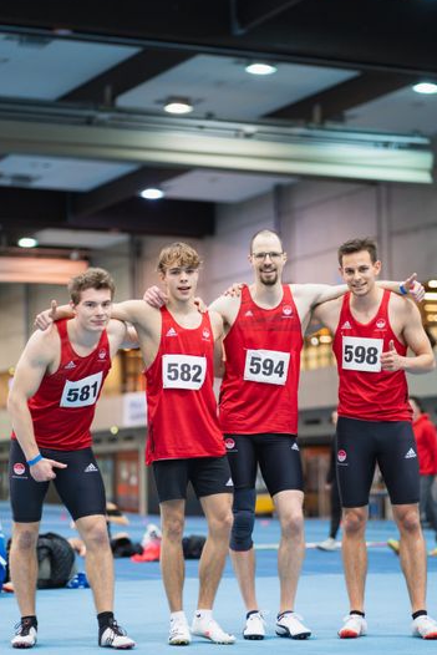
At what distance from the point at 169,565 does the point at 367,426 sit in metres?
1.31

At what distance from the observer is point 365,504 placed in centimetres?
726

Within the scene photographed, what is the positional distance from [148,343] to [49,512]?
3123 cm

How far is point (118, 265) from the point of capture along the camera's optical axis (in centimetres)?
3838

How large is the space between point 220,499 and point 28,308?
37.7 metres

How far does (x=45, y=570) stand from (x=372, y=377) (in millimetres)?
4554

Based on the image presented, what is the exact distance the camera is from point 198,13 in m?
14.8

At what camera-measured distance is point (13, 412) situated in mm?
6622

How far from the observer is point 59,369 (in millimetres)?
6755

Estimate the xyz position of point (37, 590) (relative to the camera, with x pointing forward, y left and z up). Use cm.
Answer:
(1062, 144, -211)

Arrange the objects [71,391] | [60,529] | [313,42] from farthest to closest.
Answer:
[60,529]
[313,42]
[71,391]

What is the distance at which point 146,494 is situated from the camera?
37.2 m

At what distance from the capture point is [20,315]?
44.7 m

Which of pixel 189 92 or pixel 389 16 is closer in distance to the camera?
pixel 389 16

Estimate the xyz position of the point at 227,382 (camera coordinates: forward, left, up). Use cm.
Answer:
(732, -5, -31)

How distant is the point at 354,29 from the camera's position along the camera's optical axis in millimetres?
15583

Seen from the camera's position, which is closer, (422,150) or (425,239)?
(422,150)

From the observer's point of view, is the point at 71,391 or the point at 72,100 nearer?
the point at 71,391

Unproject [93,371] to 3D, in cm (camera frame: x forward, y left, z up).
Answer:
(683, 64, -23)

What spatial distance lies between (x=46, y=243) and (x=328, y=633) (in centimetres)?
3021

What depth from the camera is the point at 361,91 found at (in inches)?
823

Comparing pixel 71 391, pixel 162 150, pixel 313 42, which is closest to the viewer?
pixel 71 391

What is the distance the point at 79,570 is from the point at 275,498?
5886mm
